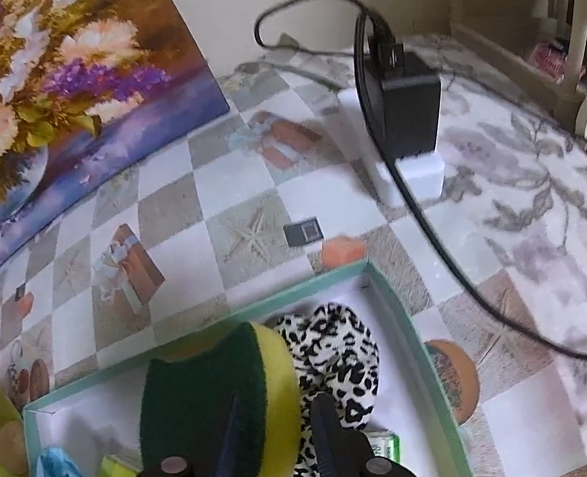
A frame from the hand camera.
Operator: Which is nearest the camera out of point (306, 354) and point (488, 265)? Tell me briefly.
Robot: In the comparison between point (306, 354) and point (488, 265), the closer to the camera is point (306, 354).
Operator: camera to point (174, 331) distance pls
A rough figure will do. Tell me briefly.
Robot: The estimated depth of point (174, 331) from the camera is 22 centimetres.
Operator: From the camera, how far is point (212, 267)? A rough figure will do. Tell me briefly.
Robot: From the viewpoint of this photo, point (212, 267) is 24 centimetres away.
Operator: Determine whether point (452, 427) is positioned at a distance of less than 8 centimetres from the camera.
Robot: No
